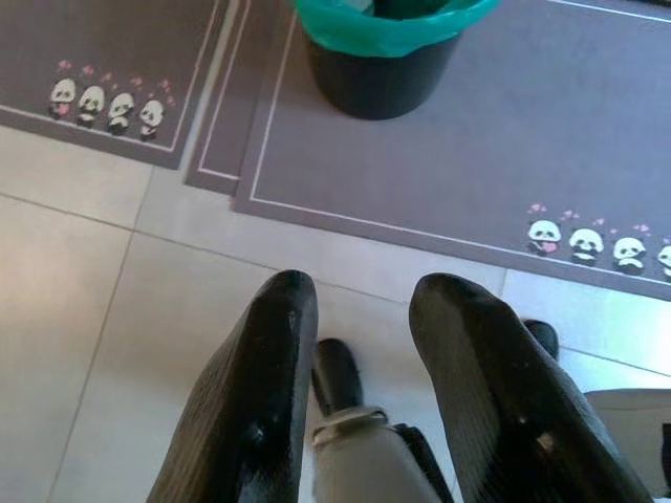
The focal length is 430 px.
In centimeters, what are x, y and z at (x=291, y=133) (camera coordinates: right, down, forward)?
(-7.5, -18.6, 67.8)

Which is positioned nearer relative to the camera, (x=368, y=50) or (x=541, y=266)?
(x=368, y=50)

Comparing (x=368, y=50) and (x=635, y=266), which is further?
(x=635, y=266)

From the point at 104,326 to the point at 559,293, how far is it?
705 millimetres

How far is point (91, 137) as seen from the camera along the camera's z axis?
69.0 centimetres

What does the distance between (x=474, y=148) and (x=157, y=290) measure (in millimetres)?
544

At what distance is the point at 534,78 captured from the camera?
680 mm

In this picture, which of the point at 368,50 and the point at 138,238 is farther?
the point at 138,238

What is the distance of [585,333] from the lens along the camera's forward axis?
64.5 centimetres

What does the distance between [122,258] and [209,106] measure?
0.917 feet

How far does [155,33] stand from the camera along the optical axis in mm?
702

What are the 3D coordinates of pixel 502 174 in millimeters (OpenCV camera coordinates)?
(256, -119, 666)

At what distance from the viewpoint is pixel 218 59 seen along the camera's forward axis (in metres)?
0.695

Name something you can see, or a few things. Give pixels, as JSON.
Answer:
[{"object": "bin", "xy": [384, 64]}]

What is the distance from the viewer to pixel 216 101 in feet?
2.257

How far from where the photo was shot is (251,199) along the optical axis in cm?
67.1

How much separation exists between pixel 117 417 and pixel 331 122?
0.563 meters

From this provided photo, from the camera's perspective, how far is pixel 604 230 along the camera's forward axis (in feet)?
2.155
